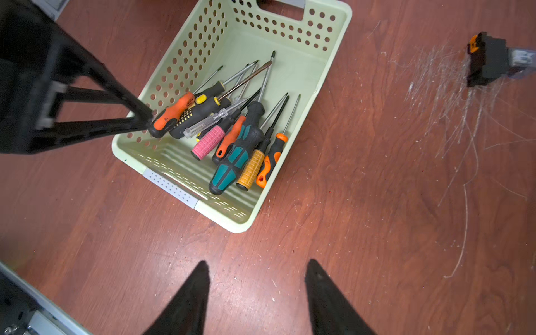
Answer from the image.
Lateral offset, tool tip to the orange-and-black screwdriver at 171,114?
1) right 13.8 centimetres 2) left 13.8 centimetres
2) left 13.8 centimetres
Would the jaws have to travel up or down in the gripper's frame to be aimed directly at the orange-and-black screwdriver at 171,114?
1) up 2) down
1) up
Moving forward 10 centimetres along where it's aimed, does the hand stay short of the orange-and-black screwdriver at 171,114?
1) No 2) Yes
2) Yes
